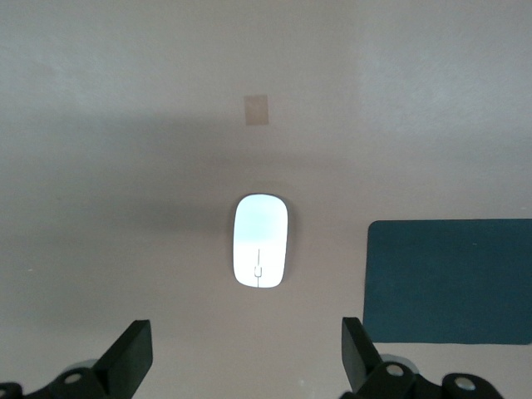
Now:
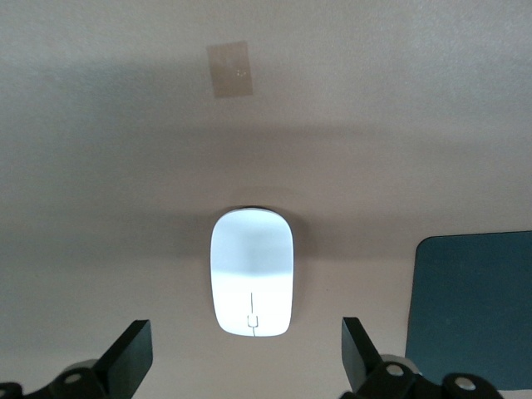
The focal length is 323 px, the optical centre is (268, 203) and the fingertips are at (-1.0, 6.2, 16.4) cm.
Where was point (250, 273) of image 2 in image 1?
[259, 235]
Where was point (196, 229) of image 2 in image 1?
[224, 208]
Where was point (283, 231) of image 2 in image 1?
[282, 209]
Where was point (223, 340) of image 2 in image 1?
[235, 291]
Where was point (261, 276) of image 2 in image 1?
[266, 238]
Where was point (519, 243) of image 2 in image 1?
[435, 228]
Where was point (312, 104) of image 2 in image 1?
[303, 136]
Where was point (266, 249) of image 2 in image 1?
[270, 220]
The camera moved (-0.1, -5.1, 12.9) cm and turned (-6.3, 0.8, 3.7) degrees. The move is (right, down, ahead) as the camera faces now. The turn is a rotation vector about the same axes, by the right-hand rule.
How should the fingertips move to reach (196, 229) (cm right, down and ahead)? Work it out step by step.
Same point in image 1: (224, 208)
Lens distortion: small
With the camera's turn undone = (224, 208) rotated by (6.3, -0.8, -3.7) degrees = (218, 175)
Parallax in y = 175 - 229 = -54 px
Pixels from centre = 175 - 203 = -28 px
Depth = (focal length · move down - pixels from centre · move ahead) / parallax = (323 · (-5.1) - (-28) · 12.9) / (-54) = (-1647.3 - (-361.2)) / (-54) = -1286.1 / (-54) = 23.8 cm
Right of the camera = (x - centre x) · depth / focal length = (196 - 268) · 23.8 / 323 = -5.3 cm
Down from the camera = (y - centre y) · depth / focal length = (229 - 203) · 23.8 / 323 = 1.9 cm
From the fingertips = (right, down, depth) - fingertips = (-5.3, 1.9, 23.8) - (-1.0, 6.2, 16.4) = (-4.3, -4.3, 7.4) cm
Between the fingers? no
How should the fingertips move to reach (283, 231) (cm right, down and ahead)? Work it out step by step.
Same point in image 1: (282, 209)
Lens distortion: small
With the camera's turn undone = (282, 209) rotated by (6.3, -0.8, -3.7) degrees = (277, 173)
Parallax in y = 173 - 231 = -58 px
Pixels from centre = 173 - 203 = -30 px
Depth = (focal length · move down - pixels from centre · move ahead) / parallax = (323 · (-5.1) - (-30) · 12.9) / (-58) = (-1647.3 - (-387)) / (-58) = -1260.3 / (-58) = 21.7 cm
Right of the camera = (x - centre x) · depth / focal length = (283 - 268) · 21.7 / 323 = 1.0 cm
Down from the camera = (y - centre y) · depth / focal length = (231 - 203) · 21.7 / 323 = 1.9 cm
From the fingertips = (right, down, depth) - fingertips = (1.0, 1.9, 21.7) - (-1.0, 6.2, 16.4) = (2.0, -4.3, 5.3) cm
Between the fingers? no
